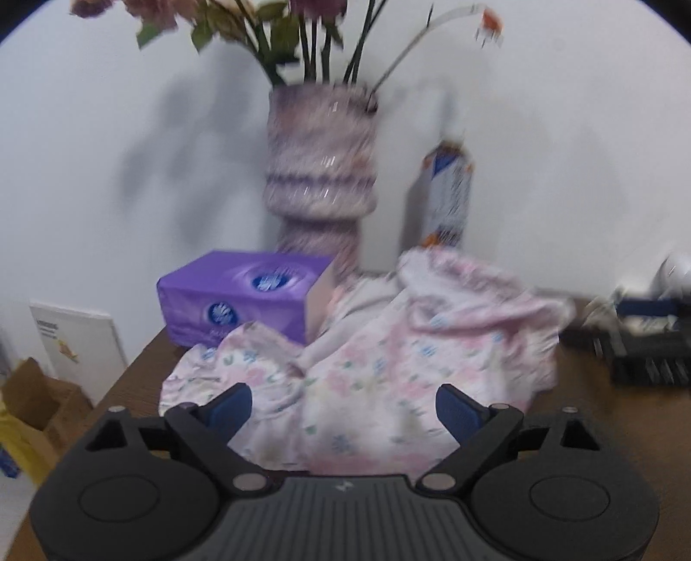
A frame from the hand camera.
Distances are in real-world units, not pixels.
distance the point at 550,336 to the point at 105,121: 72.7 cm
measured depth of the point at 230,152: 40.9 cm
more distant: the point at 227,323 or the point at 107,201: the point at 107,201
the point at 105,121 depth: 38.1 cm
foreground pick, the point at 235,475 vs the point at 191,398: the point at 235,475
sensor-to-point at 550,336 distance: 22.7 cm
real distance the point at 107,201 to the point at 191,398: 50.1 cm
